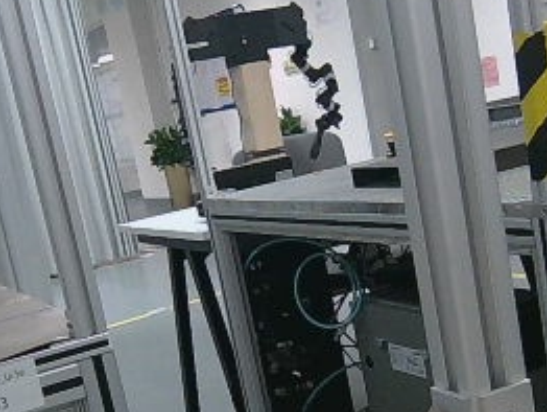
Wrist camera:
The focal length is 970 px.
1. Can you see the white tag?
Yes
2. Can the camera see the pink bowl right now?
No
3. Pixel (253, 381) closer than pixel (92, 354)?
No
